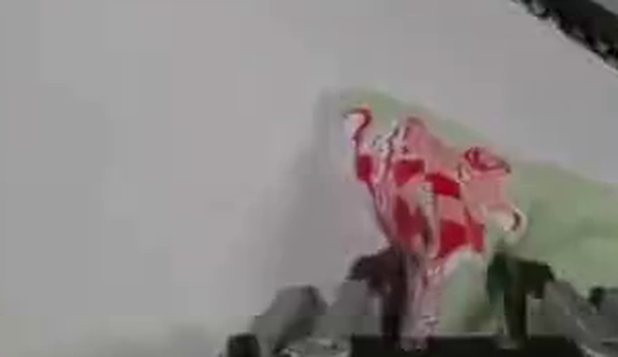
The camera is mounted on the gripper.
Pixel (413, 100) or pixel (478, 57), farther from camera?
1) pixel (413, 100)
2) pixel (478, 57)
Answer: 2) pixel (478, 57)
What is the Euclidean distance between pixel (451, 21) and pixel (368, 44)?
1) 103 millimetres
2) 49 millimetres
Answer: 1) 103 millimetres
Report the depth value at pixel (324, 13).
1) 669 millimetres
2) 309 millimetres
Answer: 2) 309 millimetres
